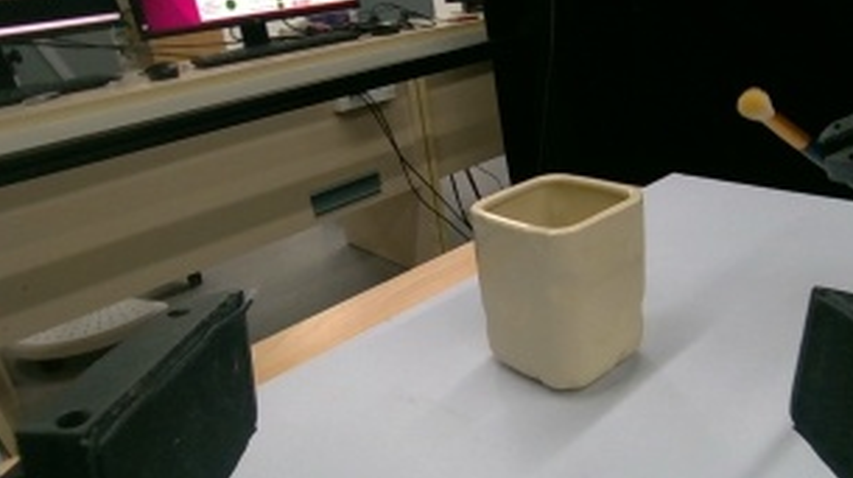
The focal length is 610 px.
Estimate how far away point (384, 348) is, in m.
0.44
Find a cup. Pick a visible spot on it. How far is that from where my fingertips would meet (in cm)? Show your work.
Where the fingertips would meet: at (508, 319), depth: about 11.4 cm
Cup: at (541, 331), depth: about 34.4 cm
Forward = object depth - fingertip depth = 34.4 - 11.4 = 23.0 cm
Right of the fingertips: about 3.8 cm
Down from the fingertips: about 2.2 cm
Distance = sqrt(forward^2 + right^2 + down^2) = sqrt(23.0^2 + 3.8^2 + 2.2^2) = 23.4 cm
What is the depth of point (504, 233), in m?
0.33
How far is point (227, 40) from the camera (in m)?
1.70
